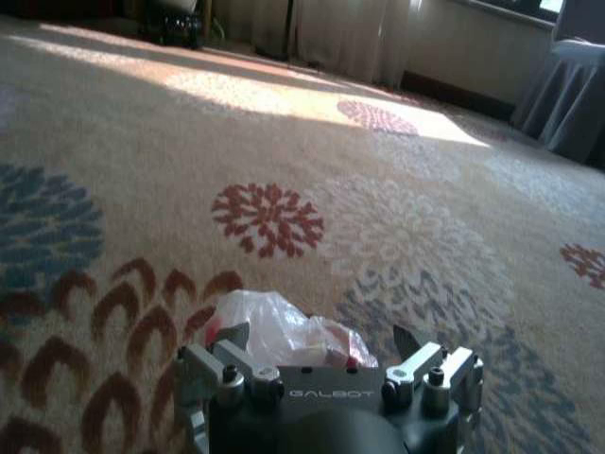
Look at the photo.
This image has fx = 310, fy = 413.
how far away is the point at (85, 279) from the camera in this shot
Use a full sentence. The camera is separated from the point at (85, 279) by 37.1 cm.
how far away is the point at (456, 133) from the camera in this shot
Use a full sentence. The camera is separated from the point at (456, 133) by 142.4 cm.
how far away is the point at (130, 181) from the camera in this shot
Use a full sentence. The camera is separated from the point at (130, 181) by 54.6 cm.
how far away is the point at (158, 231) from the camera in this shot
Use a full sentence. The camera is separated from the point at (158, 231) by 46.5 cm.
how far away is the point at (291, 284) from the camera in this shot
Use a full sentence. The camera is separated from the point at (291, 284) by 44.2 cm.
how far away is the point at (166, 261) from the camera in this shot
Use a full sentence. The camera is separated from the point at (166, 261) by 42.2 cm.
